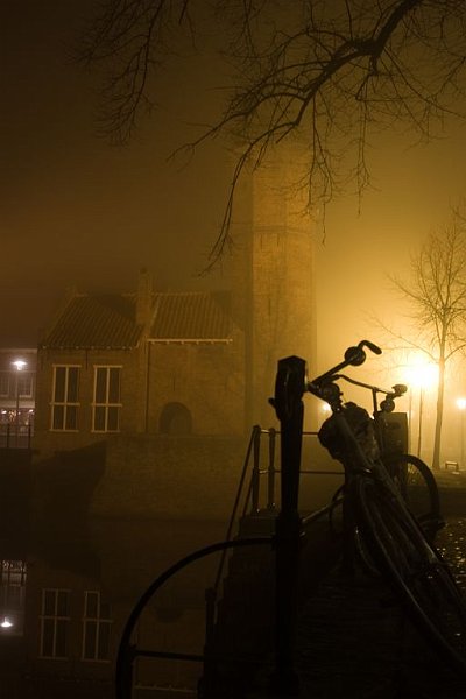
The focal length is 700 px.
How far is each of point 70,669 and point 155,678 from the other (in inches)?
85.0

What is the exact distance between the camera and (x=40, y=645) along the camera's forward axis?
14.4 meters

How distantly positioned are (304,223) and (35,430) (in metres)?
15.0

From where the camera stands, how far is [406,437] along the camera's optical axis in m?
9.73

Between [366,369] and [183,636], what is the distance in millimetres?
39209

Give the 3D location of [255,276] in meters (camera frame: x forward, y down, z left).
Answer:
(31.33, -3.28, -1.02)

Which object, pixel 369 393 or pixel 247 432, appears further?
pixel 369 393

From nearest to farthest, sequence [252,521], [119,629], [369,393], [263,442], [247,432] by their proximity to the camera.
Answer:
[252,521]
[119,629]
[263,442]
[247,432]
[369,393]

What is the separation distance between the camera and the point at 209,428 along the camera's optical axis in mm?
29391

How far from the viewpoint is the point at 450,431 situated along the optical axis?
4922 cm

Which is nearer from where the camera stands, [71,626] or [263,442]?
[71,626]

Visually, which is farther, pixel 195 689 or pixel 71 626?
pixel 71 626

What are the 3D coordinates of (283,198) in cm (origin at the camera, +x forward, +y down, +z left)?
(3133, -679, -228)

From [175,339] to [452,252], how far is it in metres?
13.3

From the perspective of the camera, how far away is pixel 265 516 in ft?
26.3

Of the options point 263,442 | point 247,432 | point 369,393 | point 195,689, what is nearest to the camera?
point 195,689

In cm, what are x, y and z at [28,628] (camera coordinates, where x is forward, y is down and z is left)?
(1512, 606, 444)

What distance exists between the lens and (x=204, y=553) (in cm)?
263

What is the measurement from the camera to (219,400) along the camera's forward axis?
2959 cm

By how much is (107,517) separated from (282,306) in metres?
12.5

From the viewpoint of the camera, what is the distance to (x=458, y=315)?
20188 mm

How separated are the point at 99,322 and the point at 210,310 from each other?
5040mm

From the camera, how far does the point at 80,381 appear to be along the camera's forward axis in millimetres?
29312
